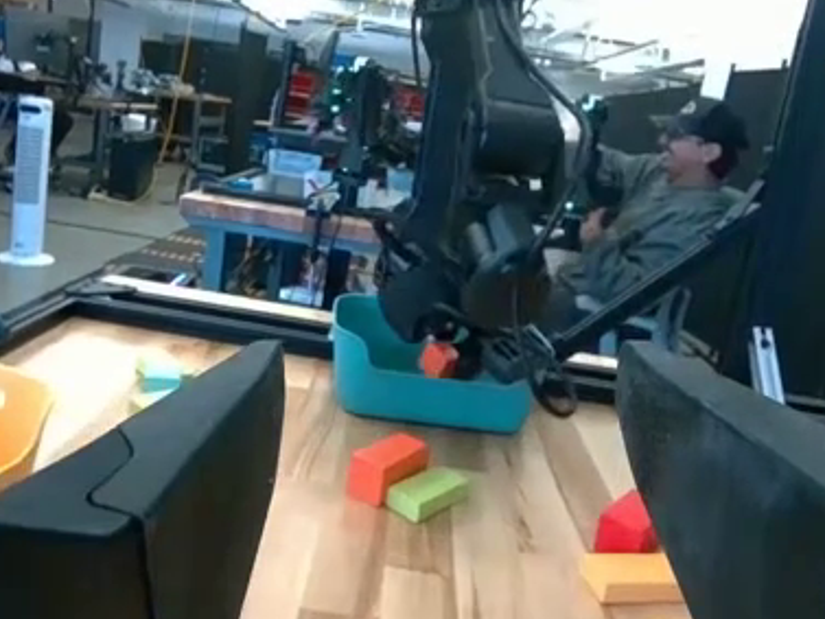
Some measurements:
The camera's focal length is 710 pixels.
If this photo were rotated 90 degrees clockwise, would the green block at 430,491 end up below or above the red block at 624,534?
Above
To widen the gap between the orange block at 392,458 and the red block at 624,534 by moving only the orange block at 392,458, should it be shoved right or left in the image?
Left
